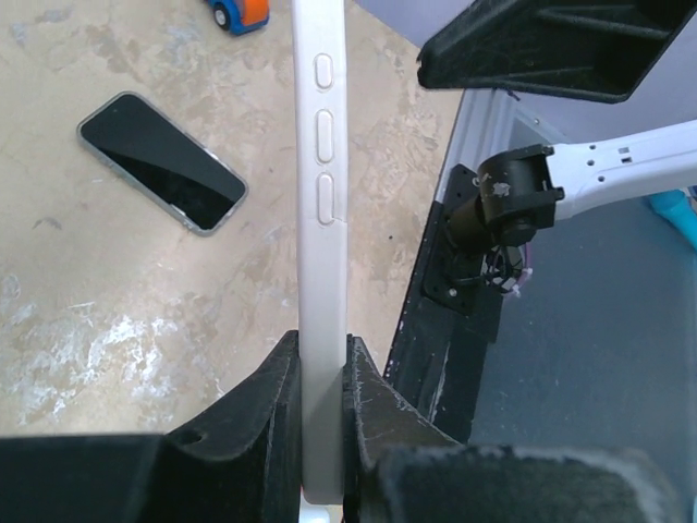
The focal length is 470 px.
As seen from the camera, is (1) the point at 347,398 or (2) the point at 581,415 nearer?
(1) the point at 347,398

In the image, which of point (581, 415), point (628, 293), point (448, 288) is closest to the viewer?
point (448, 288)

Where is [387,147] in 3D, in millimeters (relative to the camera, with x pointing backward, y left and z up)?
(-586, -48, 142)

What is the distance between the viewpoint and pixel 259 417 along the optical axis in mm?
81

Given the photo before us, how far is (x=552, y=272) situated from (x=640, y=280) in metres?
0.200

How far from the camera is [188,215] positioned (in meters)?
0.435

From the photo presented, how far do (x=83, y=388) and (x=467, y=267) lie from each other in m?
0.408

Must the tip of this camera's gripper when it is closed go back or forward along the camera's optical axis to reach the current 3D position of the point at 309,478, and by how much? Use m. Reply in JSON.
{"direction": "back", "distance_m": 0.034}

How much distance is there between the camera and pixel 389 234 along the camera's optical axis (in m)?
0.542

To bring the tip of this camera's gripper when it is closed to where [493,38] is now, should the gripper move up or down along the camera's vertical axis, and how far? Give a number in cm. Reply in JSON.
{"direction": "up", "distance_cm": 9.0}

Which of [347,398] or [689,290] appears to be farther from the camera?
[689,290]

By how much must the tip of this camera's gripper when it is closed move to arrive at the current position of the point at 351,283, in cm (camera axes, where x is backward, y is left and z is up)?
(-36.0, -1.0, 0.1)

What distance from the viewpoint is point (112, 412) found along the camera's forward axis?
0.363 meters

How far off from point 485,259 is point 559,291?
13.8 cm

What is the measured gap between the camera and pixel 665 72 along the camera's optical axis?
628mm

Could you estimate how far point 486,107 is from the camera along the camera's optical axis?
0.695 m

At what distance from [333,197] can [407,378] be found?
40.4cm

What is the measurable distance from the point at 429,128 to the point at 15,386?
21.02 inches

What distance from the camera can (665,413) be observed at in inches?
25.51

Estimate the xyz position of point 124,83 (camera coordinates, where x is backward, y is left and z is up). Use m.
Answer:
(-0.459, 0.220, 0.175)

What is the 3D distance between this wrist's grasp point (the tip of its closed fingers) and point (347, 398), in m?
0.052

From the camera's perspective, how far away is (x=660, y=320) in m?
0.715

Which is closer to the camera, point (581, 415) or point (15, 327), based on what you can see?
point (15, 327)

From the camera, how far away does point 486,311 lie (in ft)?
1.834

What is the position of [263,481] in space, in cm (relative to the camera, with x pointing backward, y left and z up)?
(-7.2, 1.3, -3.4)

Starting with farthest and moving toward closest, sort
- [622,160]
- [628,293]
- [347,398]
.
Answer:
[628,293], [622,160], [347,398]

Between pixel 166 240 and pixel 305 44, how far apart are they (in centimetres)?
36.1
